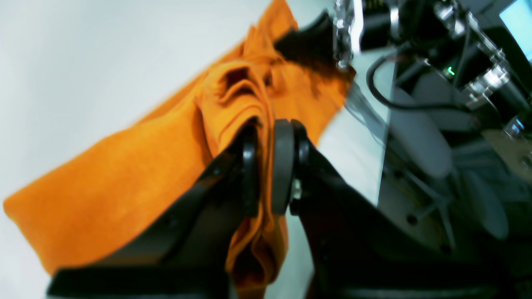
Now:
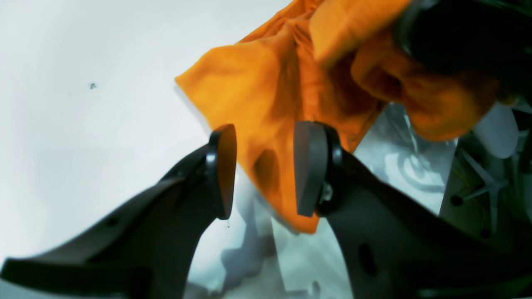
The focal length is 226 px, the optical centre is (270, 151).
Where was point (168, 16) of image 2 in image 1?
[26, 84]
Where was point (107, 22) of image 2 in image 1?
out of view
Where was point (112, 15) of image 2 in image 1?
out of view
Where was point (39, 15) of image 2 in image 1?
out of view
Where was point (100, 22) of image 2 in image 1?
out of view
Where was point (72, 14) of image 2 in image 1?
out of view
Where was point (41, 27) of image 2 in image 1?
out of view
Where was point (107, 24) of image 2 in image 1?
out of view
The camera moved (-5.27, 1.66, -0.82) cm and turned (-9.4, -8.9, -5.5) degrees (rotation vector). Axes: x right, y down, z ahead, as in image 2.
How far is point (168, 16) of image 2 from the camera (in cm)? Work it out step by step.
Same point in image 1: (26, 84)
Lens distortion: too large to triangulate
Estimated depth: about 15.9 cm
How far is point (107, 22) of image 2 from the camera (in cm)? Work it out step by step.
Same point in image 1: out of view, so can't triangulate
Estimated depth: about 13.9 cm
